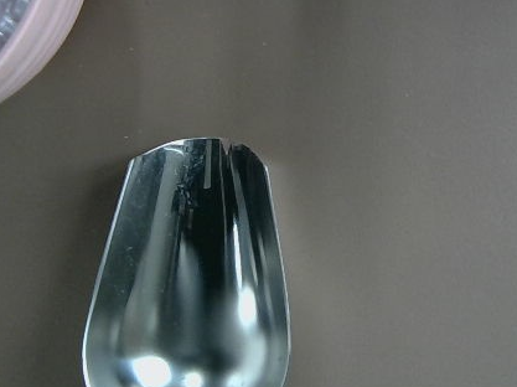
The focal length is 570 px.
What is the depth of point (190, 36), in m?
0.306
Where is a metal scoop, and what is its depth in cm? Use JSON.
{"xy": [186, 338], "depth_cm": 28.0}
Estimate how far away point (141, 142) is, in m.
0.308
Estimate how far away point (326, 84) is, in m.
0.301
